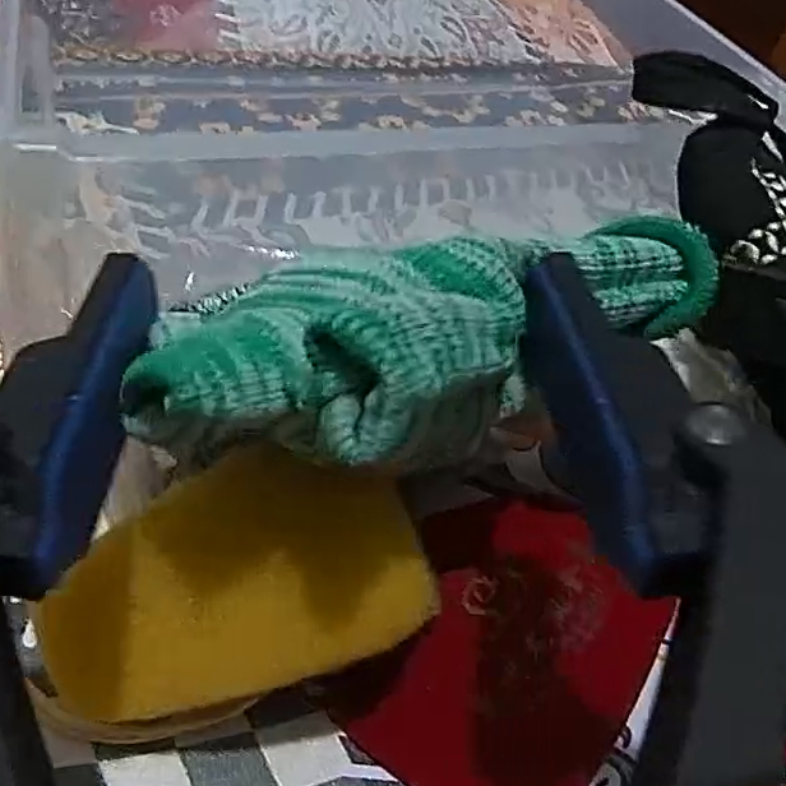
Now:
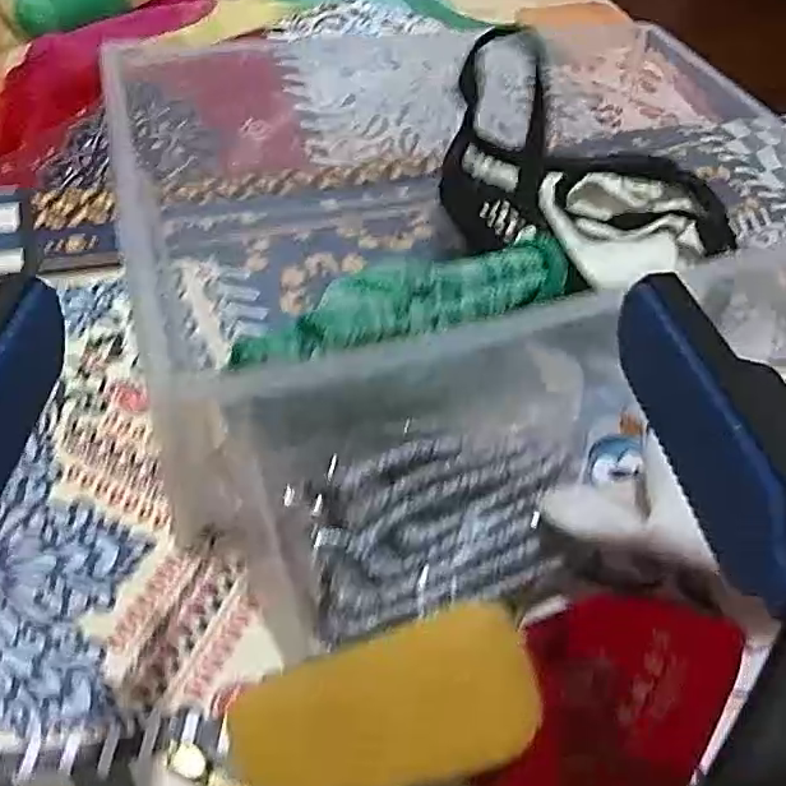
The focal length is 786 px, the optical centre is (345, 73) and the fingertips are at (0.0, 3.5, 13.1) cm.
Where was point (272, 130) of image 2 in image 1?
[186, 18]
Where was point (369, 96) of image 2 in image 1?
out of view
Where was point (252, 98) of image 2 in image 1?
out of view
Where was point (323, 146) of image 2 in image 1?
[236, 36]
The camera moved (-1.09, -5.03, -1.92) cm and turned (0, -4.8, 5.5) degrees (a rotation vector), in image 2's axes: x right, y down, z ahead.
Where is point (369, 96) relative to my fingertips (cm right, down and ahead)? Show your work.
In image 1: out of view, so can't triangulate
Estimated depth ≈ 33.9 cm
Right of the camera = (x − centre x) × depth / focal length = (369 − 345) × 33.9 / 786 = 1.0 cm
Down from the camera = (y − centre y) × depth / focal length = (96 − 73) × 33.9 / 786 = 1.0 cm
Offset = (right, down, depth) − fingertips = (1.0, 1.0, 33.9) − (0.0, 3.5, 13.1) = (1.0, -2.5, 20.8) cm
Would closing now pinch that exact spot? no
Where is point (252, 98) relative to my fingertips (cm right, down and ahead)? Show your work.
In image 1: out of view, so can't triangulate
Estimated depth ≈ 31.9 cm
Right of the camera = (x − centre x) × depth / focal length = (252 − 345) × 31.9 / 786 = -3.8 cm
Down from the camera = (y − centre y) × depth / focal length = (98 − 73) × 31.9 / 786 = 1.0 cm
Offset = (right, down, depth) − fingertips = (-3.8, 1.0, 31.9) − (0.0, 3.5, 13.1) = (-3.8, -2.5, 18.8) cm
Would closing now pinch that exact spot? no
